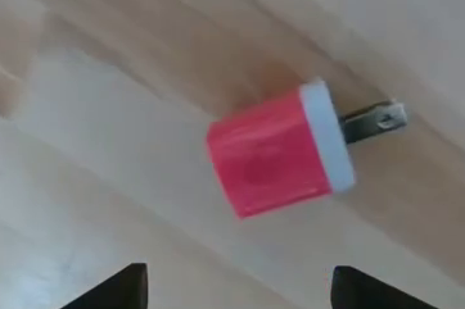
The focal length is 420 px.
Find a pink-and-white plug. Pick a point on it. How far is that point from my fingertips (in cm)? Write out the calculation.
Where the fingertips would meet: pixel (241, 282), depth: about 10.9 cm
Pink-and-white plug: pixel (276, 145), depth: about 10.4 cm
Ahead = object depth - fingertip depth = 10.4 - 10.9 = -0.5 cm
Right of the fingertips: about 0.8 cm
Down from the fingertips: about -3.5 cm
Total distance = sqrt(ahead^2 + right^2 + down^2) = sqrt((-0.5)^2 + 0.8^2 + (-3.5)^2) = 3.6 cm
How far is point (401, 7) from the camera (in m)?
0.113
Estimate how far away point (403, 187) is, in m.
0.135
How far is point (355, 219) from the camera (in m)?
0.143
